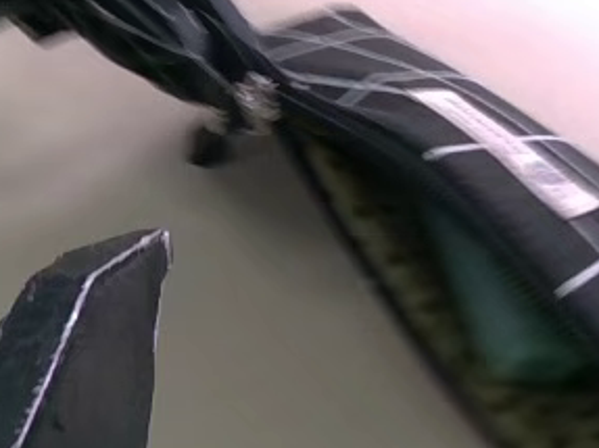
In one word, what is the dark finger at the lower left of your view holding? Nothing
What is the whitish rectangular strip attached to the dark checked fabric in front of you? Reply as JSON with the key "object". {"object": "label"}
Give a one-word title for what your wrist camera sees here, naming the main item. Pouch
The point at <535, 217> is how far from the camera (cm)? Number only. 19.9
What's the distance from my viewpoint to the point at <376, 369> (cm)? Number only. 21.7
